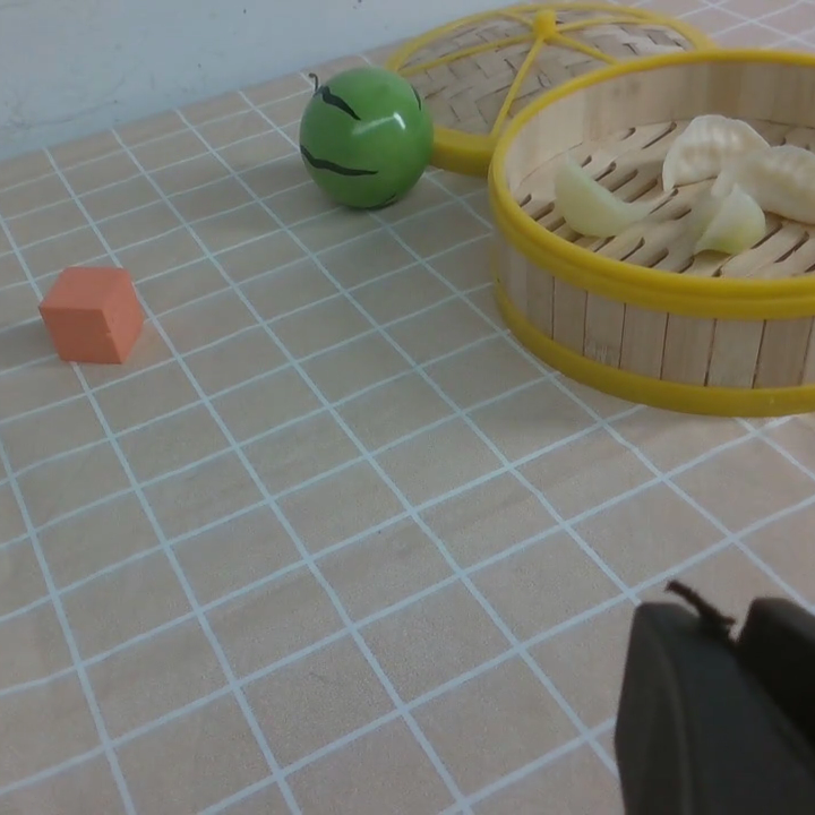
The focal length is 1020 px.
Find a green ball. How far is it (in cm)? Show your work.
Position in the image: (368, 131)
Edge pixels: (366, 67), (366, 208)
Span in pixels = 208 − 67 = 141 px
Actual span ≈ 7.7 cm
Depth = focal length × actual span / span in pixels = 1020 × 7.7 / 141 = 55.7 cm
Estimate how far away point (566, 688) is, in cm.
35.4
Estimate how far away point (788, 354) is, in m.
0.411
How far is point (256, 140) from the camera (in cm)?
68.8
